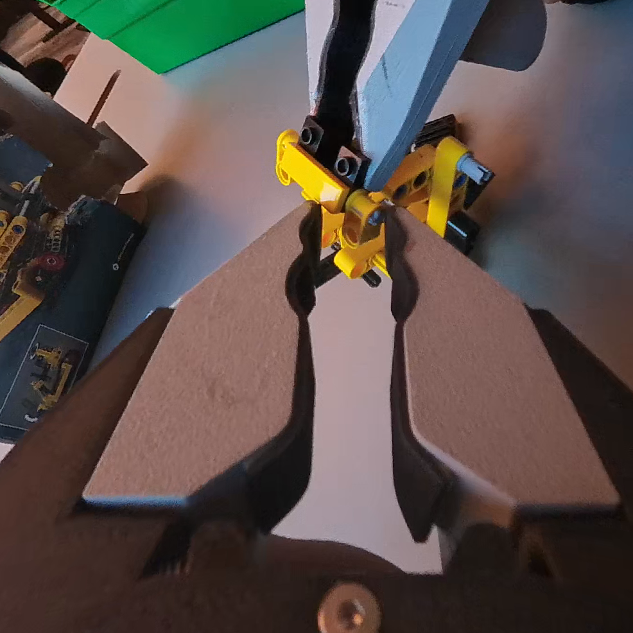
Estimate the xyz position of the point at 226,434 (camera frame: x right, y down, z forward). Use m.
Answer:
(-0.012, 0.015, 0.075)

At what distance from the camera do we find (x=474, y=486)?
67 mm

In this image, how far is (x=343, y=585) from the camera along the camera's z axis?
0.184ft

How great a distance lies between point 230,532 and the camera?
0.211ft

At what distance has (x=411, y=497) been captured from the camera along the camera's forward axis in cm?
7.8

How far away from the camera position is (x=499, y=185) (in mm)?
185

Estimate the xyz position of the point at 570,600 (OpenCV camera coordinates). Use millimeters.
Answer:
(26, 28, 53)

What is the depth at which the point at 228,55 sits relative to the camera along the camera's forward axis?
378 millimetres

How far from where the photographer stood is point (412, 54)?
114 mm

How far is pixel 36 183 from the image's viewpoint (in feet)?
0.928

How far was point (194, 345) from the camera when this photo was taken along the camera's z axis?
0.292ft
